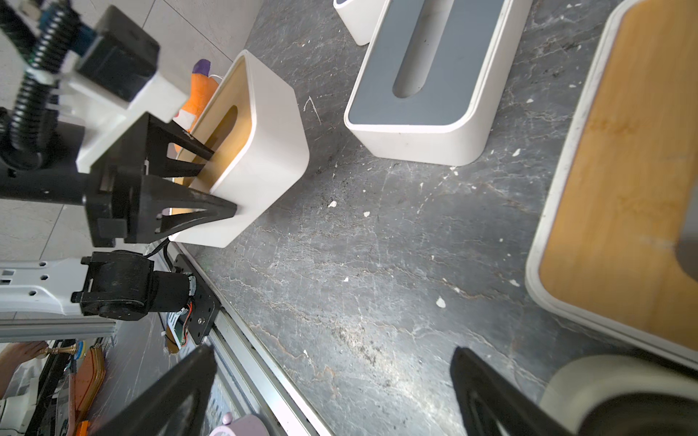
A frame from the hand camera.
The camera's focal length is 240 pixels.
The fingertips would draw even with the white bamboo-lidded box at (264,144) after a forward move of 0.13 m.
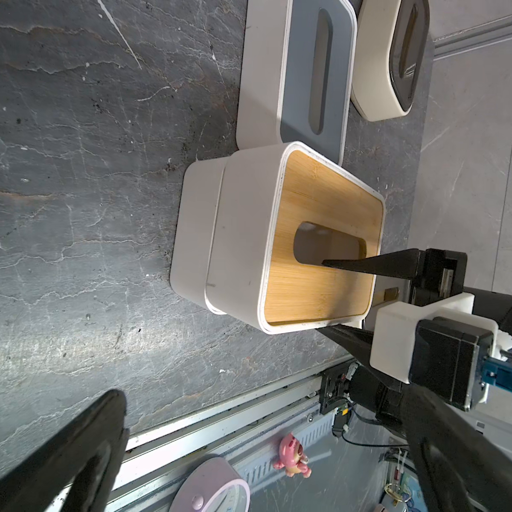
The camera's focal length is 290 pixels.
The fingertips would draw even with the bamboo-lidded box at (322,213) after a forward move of 0.14 m.
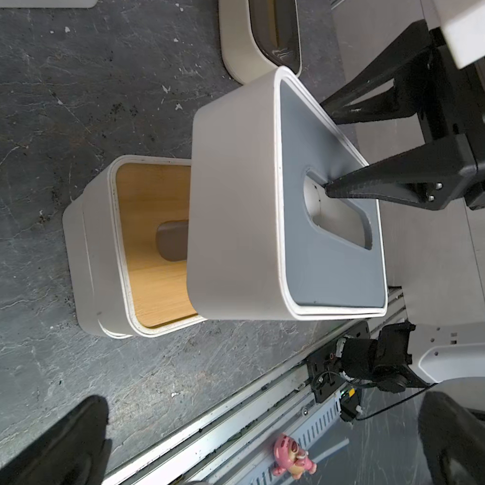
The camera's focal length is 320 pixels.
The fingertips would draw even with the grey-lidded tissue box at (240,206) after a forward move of 0.07 m.
